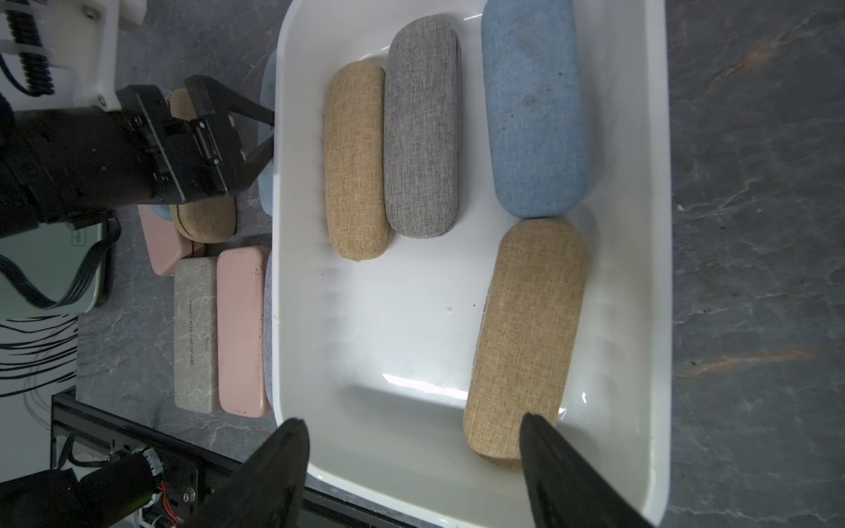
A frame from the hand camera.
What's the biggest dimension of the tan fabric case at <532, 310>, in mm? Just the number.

158

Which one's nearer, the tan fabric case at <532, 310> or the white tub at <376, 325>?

tan fabric case

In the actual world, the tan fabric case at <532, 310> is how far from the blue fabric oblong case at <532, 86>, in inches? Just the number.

5.4

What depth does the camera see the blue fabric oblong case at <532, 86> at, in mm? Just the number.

193

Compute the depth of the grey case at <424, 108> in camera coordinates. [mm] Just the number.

220

